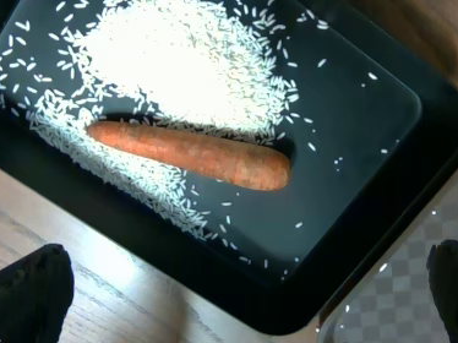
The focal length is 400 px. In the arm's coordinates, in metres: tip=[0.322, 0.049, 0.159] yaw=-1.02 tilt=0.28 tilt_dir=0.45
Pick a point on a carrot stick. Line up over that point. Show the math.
Carrot stick: at (246, 164)
Where the gripper would land: (239, 129)
Gap right in the picture ≈ 0.005 m
Gap up in the picture ≈ -0.017 m
Picture right, in the arm's axes = (cos(yaw), sin(yaw)) = (cos(-1.02), sin(-1.02)) = (0.523, -0.852)
Picture up, in the arm's axes = (-sin(yaw), cos(yaw)) = (0.852, 0.523)
Move = gap right × picture right + gap up × picture up = 0.005 × (0.523, -0.852) + (-0.017) × (0.852, 0.523) = (-0.012, -0.013) m
Target = tip + move = (0.322, 0.049) + (-0.012, -0.013) = (0.310, 0.036) m
Distance to move = √((-0.012)² + (-0.013)²) = 0.018 m
Lined up before the move (within 0.02 m)? 0.018 < 0.02, so yes
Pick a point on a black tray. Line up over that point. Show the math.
Black tray: at (409, 109)
Where the gripper would land: (239, 129)
Gap right in the picture ≈ 0.111 m
Gap up in the picture ≈ 0.014 m
Picture right, in the arm's axes = (cos(yaw), sin(yaw)) = (cos(-1.02), sin(-1.02)) = (0.523, -0.852)
Picture up, in the arm's axes = (-sin(yaw), cos(yaw)) = (0.852, 0.523)
Move = gap right × picture right + gap up × picture up = 0.111 × (0.523, -0.852) + 0.014 × (0.852, 0.523) = (0.070, -0.087) m
Target = tip + move = (0.322, 0.049) + (0.070, -0.087) = (0.392, -0.038) m
Distance to move = √(0.070² + (-0.087)²) = 0.112 m
Lined up before the move (within 0.02 m)? 0.112 ≥ 0.02, so no
